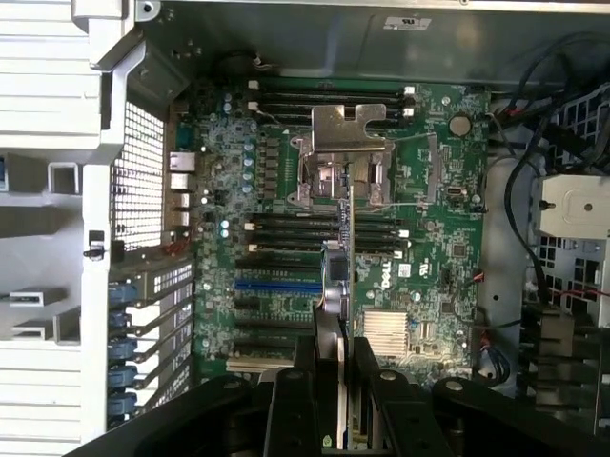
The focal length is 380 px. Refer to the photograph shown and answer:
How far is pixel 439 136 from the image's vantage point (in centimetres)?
36.2

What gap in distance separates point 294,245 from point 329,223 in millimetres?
41

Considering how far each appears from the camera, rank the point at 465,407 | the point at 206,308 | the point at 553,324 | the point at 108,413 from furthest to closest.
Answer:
the point at 206,308 → the point at 553,324 → the point at 108,413 → the point at 465,407

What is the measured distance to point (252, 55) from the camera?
32.6 cm

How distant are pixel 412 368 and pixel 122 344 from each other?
0.879 feet

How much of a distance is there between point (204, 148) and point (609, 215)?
1.127 ft

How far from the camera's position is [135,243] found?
285 mm

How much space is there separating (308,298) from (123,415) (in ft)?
0.607

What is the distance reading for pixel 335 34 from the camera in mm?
277

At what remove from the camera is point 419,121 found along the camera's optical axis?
36.3 cm

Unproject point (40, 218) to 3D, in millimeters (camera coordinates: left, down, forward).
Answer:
(271, -15, 382)

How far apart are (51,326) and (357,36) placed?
40.8 cm

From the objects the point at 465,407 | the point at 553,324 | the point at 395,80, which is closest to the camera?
the point at 465,407

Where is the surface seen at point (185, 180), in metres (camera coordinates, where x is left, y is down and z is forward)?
(0.110, -0.049, 0.346)

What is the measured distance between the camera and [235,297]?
1.246 ft

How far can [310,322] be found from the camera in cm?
37.6

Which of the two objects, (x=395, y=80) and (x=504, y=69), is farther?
(x=395, y=80)

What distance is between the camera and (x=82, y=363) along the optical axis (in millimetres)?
230

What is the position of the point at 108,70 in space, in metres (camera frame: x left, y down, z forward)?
(0.125, -0.104, 0.237)

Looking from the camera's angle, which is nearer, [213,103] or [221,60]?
[221,60]

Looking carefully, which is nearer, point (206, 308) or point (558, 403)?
point (558, 403)

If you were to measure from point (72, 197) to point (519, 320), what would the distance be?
472 millimetres

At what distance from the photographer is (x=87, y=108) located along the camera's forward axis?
0.398m
